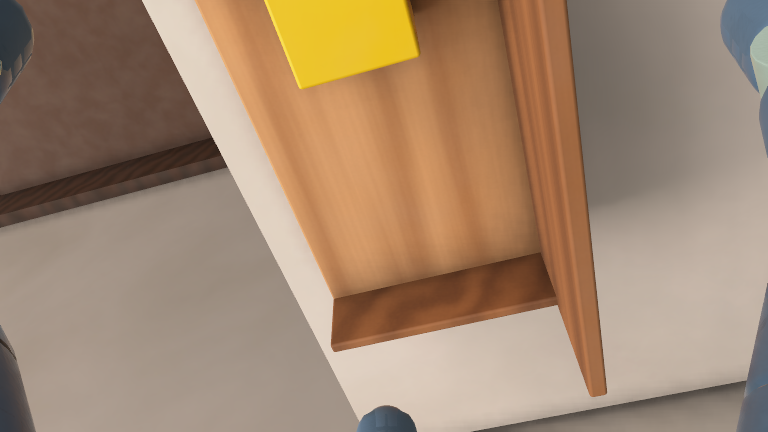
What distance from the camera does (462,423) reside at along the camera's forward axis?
62.2cm

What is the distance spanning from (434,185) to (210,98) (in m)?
0.159

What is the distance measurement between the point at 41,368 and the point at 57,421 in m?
0.135

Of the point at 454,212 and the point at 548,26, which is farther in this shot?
the point at 454,212

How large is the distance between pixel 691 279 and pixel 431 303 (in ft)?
0.794

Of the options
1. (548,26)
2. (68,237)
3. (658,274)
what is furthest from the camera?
(68,237)

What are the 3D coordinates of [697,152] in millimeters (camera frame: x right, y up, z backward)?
(225, 46, -436)

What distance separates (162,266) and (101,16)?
1.721 feet

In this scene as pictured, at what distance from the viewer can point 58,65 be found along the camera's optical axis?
124.7 centimetres

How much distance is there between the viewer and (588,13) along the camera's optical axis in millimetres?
375

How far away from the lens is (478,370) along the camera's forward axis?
573 mm

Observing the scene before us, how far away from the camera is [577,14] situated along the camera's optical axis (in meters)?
0.375

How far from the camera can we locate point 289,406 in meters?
0.736

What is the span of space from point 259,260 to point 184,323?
15.2 cm

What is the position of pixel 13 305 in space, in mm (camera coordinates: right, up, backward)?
(-665, -161, -1091)

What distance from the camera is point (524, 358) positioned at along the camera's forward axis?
1.851 ft

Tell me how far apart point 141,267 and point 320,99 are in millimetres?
830

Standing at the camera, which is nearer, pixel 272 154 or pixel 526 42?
pixel 526 42

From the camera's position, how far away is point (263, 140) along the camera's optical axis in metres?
0.372

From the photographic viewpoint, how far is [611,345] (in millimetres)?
556

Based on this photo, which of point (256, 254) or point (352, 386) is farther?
point (256, 254)

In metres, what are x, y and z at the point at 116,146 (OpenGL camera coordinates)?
(-0.599, 0.156, -1.362)

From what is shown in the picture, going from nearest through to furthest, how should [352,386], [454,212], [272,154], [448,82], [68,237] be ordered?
[448,82]
[272,154]
[454,212]
[352,386]
[68,237]
